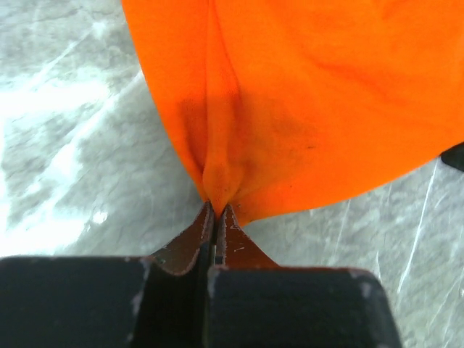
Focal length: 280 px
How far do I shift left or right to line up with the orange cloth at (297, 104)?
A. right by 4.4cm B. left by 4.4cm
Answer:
A.
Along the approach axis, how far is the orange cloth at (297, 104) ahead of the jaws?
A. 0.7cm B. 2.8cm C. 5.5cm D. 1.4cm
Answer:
C.
